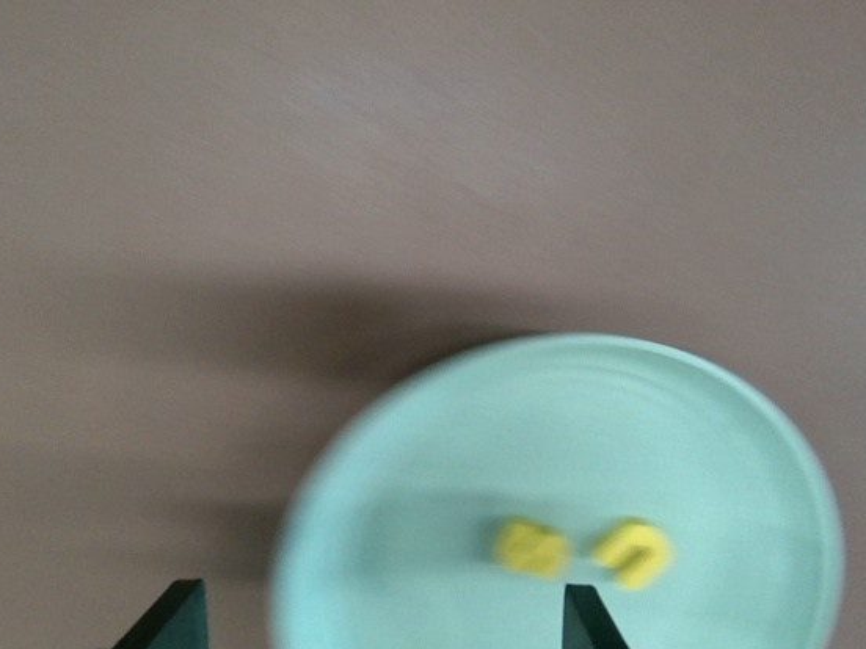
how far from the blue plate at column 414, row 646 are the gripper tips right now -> about 8 cm
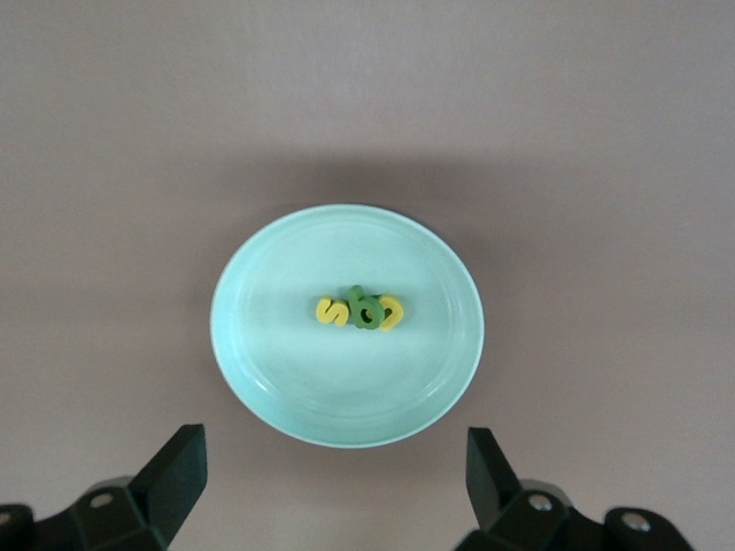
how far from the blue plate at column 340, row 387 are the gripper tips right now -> about 20 cm
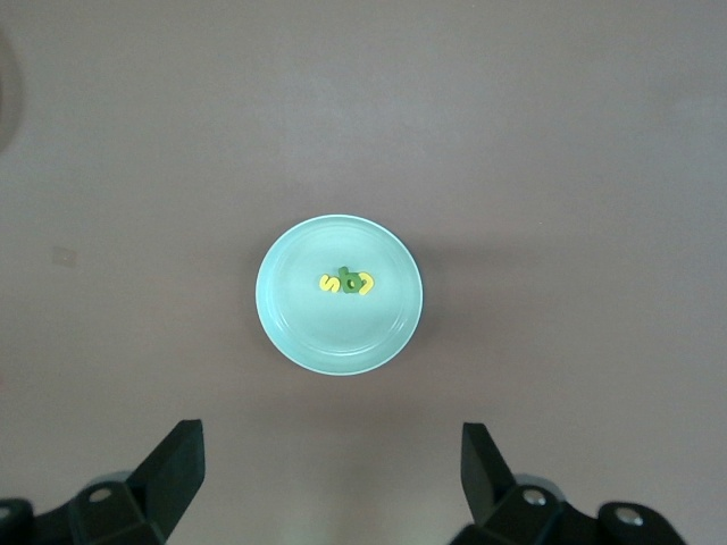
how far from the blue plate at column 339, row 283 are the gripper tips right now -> about 37 cm
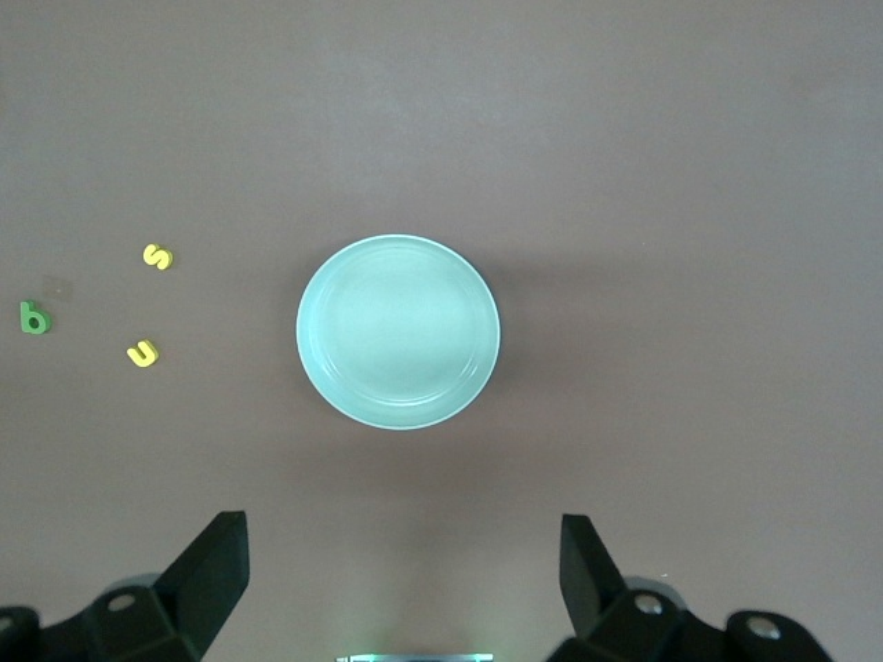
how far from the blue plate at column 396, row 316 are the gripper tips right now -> about 38 cm
